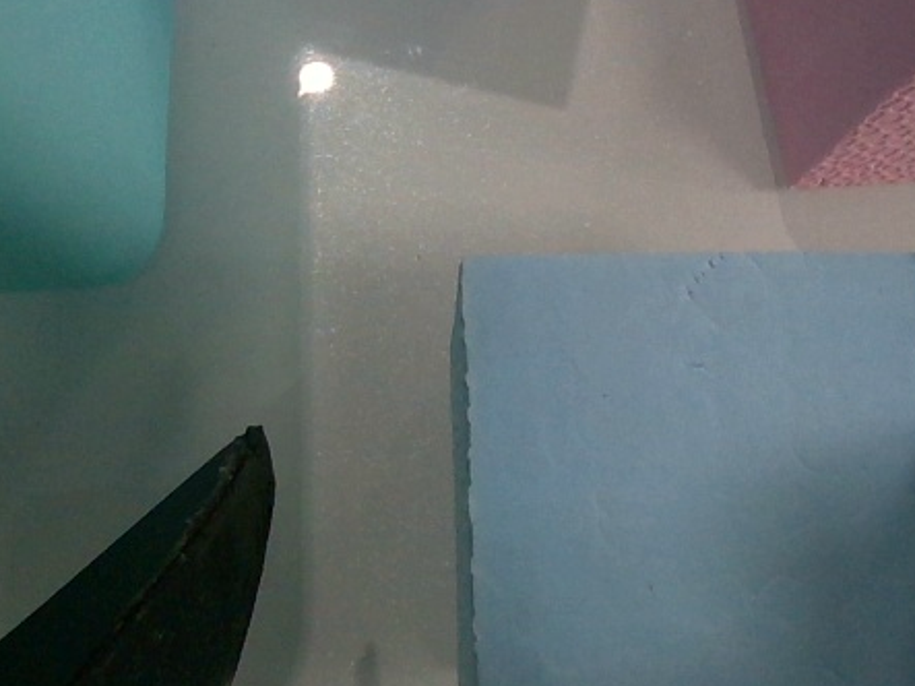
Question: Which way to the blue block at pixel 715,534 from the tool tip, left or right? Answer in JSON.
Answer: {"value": "right"}

